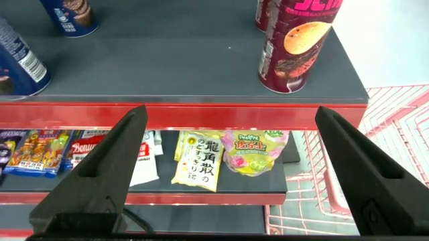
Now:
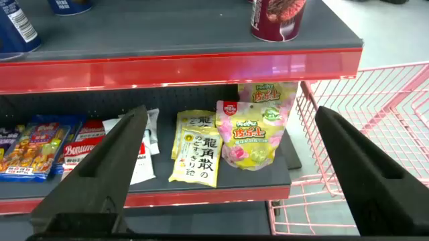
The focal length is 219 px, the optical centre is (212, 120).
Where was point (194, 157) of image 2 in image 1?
[196, 161]
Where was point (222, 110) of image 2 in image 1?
hidden
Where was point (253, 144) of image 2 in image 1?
[254, 155]
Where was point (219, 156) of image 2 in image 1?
[220, 161]
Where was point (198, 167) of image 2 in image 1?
[200, 171]
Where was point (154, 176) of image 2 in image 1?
[157, 177]
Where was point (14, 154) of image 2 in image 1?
[25, 148]
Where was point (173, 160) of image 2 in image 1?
[176, 161]
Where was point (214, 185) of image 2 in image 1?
[214, 189]
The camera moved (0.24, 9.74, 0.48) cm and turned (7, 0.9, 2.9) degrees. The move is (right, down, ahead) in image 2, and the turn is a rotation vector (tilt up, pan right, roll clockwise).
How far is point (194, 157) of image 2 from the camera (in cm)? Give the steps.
Match in image 1: (196, 161)
Lens distortion: small
With the camera's turn undone = (196, 161) rotated by (-7, -0.9, -2.9) degrees = (195, 190)
Parallax in y = 190 - 157 = 33 px
Pixels from centre = 190 - 120 = 70 px
Depth = (focal length * move down - pixels from centre * move ahead) / parallax = (219 * 9.74 - 70 * 0.48) / 33 = (2133.06 - 33.6) / 33 = 2099.46 / 33 = 63.6 cm
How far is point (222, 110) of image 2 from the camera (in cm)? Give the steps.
Match in image 1: hidden, so can't triangulate
Estimated depth ~ 53.8 cm
